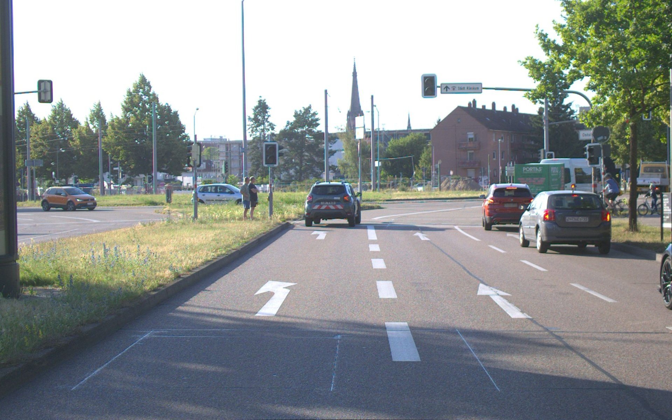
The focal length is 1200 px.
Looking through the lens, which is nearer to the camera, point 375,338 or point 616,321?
point 375,338

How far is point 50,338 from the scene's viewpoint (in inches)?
408

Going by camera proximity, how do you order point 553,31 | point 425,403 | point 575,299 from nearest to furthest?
point 425,403 → point 575,299 → point 553,31

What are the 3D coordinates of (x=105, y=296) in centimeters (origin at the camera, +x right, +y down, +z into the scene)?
(-262, 103, 1378)

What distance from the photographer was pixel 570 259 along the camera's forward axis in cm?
2556

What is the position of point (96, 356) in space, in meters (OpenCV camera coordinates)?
(-2.17, 1.36, 10.95)

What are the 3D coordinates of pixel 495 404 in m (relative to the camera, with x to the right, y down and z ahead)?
(1.17, 1.43, 8.68)

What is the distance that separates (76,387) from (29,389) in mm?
388

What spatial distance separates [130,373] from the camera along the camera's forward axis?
9.90 metres

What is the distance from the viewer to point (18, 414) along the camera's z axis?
8193 millimetres

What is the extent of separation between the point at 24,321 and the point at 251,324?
3.15 m

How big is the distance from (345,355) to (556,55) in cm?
2327

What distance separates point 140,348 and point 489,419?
15.0ft

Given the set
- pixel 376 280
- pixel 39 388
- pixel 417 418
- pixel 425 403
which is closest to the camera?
pixel 417 418

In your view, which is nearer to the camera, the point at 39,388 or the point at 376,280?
the point at 39,388

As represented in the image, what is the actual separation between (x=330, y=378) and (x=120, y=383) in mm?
1687

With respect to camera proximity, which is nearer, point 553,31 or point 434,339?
point 434,339

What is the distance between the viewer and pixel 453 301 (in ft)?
52.9

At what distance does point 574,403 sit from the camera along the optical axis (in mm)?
8687

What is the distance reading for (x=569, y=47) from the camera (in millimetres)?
32951

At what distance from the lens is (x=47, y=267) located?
1840 centimetres

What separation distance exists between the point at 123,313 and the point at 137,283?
8.48 ft

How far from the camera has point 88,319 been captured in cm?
1166
